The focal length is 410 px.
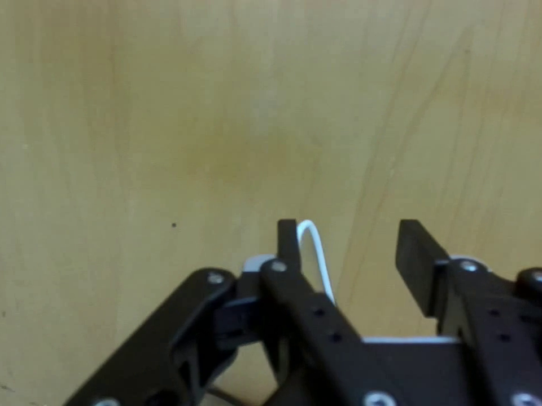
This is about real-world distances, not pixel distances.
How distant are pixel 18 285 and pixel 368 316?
0.20 meters

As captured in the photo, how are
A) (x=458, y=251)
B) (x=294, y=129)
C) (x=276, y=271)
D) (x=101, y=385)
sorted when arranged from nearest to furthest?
(x=101, y=385), (x=276, y=271), (x=294, y=129), (x=458, y=251)

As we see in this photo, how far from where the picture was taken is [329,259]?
23.8 cm

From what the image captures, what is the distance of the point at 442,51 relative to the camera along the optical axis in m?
0.21

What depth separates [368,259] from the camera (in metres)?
0.24

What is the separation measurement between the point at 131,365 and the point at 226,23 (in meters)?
0.15

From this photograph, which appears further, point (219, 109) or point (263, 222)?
point (263, 222)

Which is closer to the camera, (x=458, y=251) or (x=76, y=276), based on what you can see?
(x=76, y=276)

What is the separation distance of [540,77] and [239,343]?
22.3 centimetres

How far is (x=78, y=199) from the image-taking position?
197 millimetres

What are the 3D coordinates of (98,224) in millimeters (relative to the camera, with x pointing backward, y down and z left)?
(-203, 11, 85)

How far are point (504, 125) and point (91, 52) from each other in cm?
21.8

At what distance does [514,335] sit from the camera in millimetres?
88

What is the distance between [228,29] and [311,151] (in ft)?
0.23

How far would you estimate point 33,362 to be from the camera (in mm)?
220

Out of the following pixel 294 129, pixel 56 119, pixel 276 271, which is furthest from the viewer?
pixel 294 129

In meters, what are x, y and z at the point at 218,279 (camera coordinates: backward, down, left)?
(-0.117, 0.022, 0.015)

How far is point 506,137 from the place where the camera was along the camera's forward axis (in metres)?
0.24

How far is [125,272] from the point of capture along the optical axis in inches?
8.42

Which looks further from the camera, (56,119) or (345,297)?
(345,297)

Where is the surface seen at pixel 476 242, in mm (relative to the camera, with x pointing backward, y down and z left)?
(-258, 25, -128)

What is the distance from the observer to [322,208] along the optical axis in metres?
0.23

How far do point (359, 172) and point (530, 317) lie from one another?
12.3cm
